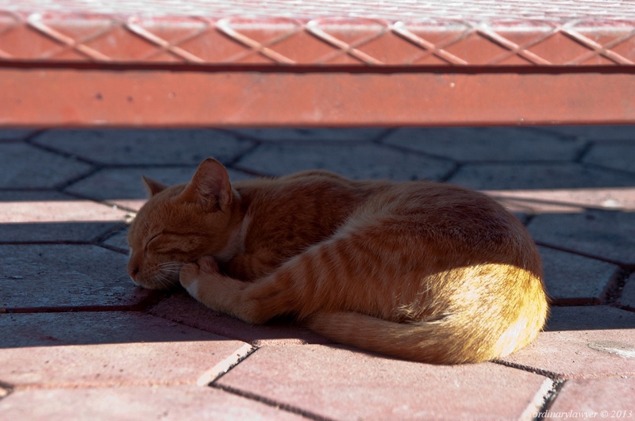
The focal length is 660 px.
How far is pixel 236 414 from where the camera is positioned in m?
1.65

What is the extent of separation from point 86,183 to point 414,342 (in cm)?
229

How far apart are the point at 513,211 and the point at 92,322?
2254mm

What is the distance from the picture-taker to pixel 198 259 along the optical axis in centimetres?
254

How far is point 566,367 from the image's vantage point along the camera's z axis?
1992 mm

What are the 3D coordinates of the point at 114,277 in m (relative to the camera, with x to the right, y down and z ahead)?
(-0.77, 0.25, 2.52)

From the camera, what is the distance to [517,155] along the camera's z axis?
14.8ft

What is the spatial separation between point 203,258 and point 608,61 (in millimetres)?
1546

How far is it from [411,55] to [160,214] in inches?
52.7

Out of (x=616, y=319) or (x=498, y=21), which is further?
(x=616, y=319)

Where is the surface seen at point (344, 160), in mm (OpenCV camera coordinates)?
(175, -319, 4215)

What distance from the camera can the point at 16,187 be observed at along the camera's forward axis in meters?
3.42

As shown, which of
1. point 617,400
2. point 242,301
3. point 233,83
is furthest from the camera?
point 242,301

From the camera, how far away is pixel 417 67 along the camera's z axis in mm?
1559

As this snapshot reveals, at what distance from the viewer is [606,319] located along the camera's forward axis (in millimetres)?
2371

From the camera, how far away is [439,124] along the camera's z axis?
62.3 inches

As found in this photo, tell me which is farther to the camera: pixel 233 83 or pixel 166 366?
pixel 166 366

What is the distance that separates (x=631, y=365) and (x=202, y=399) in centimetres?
129

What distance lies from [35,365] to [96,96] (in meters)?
0.84

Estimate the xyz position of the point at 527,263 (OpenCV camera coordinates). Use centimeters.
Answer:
(67, 17, 211)

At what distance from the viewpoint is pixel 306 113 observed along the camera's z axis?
4.96ft

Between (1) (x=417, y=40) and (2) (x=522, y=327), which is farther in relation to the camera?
(2) (x=522, y=327)

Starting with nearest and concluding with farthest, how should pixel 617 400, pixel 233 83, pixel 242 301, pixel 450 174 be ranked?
pixel 233 83, pixel 617 400, pixel 242 301, pixel 450 174
